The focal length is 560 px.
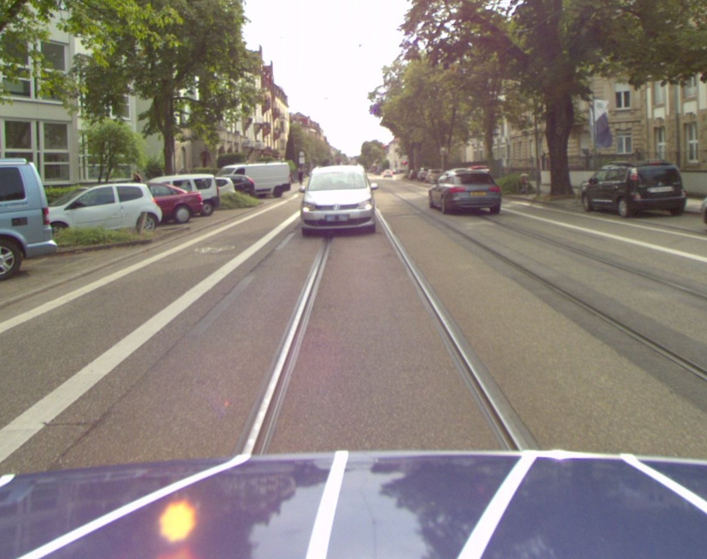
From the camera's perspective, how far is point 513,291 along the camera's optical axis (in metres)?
7.61

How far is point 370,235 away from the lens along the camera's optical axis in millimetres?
13513

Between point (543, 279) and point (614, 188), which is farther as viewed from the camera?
point (614, 188)

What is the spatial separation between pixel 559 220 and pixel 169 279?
12.0 meters

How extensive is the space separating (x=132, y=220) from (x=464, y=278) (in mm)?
10222

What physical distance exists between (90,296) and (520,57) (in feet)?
69.7

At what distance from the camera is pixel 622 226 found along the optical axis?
15.0 meters

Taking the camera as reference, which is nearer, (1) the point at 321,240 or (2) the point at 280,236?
(1) the point at 321,240

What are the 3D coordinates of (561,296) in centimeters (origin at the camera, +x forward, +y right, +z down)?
(731, 263, 17)

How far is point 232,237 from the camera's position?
1473 centimetres

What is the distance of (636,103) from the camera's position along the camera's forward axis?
42609 millimetres

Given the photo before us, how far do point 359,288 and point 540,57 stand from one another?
58.9 feet

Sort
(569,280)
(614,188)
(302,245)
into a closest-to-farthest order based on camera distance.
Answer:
1. (569,280)
2. (302,245)
3. (614,188)

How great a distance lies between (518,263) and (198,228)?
35.4ft

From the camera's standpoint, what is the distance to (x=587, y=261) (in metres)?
9.66

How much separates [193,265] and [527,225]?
29.8 feet

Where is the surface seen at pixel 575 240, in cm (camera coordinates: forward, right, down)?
(1218, 478, -89)

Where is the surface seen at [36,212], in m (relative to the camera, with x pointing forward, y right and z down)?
(9.10, -5.27, -1.13)

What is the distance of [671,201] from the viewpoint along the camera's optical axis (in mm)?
15513

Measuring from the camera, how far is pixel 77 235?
12.6 meters

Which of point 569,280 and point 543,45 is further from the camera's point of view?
point 543,45

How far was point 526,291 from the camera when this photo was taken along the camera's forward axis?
24.5ft

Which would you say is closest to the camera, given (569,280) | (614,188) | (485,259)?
(569,280)
